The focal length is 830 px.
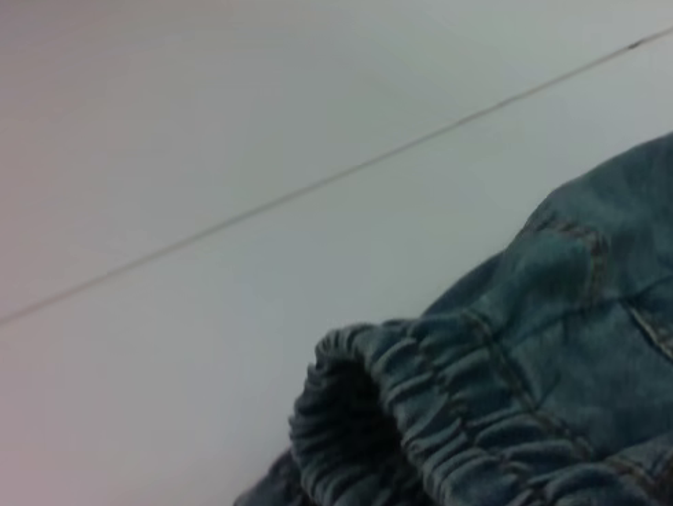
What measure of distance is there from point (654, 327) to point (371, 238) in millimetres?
132

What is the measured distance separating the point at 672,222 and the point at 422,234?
103mm

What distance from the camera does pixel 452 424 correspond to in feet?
0.80

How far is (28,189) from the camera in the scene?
0.46 meters

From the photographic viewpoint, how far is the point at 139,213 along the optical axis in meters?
0.42

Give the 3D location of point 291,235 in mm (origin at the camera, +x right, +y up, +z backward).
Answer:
(-20, 8, -383)

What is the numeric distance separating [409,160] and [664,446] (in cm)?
22.7

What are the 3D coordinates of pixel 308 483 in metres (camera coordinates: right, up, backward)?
(-0.008, -0.066, -0.242)

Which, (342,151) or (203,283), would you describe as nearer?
(203,283)

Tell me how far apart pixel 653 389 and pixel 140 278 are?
0.22 m

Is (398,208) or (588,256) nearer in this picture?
(588,256)

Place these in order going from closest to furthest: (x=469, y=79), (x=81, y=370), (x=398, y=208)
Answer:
(x=81, y=370) → (x=398, y=208) → (x=469, y=79)

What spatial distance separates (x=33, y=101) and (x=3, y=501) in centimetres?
35.9

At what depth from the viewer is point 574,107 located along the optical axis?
1.488 feet

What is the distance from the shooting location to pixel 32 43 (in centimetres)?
67.6

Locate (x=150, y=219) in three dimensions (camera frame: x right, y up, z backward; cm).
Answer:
(-9.1, 1.6, -41.2)

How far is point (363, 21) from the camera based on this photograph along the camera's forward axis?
0.62 meters

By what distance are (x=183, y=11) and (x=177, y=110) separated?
209mm

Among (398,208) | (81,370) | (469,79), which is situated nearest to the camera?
(81,370)

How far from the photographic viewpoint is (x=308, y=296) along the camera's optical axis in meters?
0.34

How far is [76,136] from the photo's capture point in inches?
20.07

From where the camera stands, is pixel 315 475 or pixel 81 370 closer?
pixel 315 475

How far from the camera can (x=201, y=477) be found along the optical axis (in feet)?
0.88
